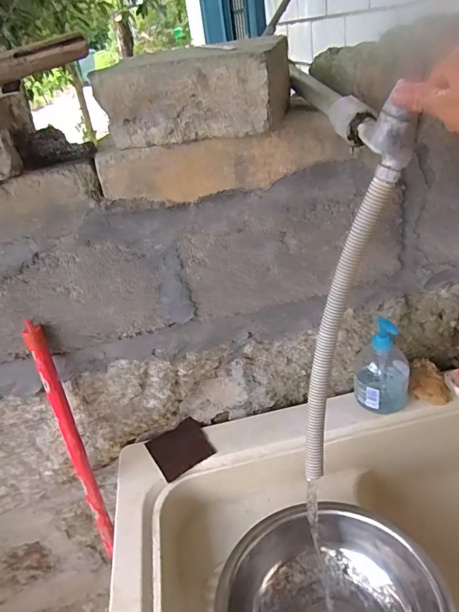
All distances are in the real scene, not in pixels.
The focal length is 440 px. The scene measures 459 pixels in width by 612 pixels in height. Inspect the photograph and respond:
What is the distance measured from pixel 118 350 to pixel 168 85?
13.99 inches

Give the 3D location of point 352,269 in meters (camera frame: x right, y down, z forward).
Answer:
(0.124, -0.037, 0.443)

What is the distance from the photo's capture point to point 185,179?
53.3cm

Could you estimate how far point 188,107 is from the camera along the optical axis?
1.552ft

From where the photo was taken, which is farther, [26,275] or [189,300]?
[189,300]

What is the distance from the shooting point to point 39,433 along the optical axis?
0.695 metres

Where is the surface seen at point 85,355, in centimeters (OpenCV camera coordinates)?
(-20.5, 7.0, 62.2)

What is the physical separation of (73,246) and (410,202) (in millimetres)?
454

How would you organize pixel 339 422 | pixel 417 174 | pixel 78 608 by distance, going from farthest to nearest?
pixel 78 608, pixel 339 422, pixel 417 174

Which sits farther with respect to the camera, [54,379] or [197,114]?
[54,379]

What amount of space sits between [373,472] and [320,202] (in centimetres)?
45.7

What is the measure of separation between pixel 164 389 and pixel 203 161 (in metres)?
0.362

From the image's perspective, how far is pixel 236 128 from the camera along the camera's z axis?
0.476 metres

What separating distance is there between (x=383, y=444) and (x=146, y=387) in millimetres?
403

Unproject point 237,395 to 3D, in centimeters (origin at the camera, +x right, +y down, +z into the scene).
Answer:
(1.4, 15.5, 76.0)

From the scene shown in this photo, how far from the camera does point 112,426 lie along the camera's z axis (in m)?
0.716

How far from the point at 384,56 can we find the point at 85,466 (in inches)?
26.97

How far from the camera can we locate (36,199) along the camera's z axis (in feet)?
1.673

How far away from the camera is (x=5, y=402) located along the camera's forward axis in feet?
2.136

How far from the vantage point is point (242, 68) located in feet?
1.435

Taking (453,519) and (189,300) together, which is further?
(453,519)

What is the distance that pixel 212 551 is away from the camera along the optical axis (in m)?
0.677

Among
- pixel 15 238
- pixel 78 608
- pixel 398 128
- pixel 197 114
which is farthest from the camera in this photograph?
pixel 78 608
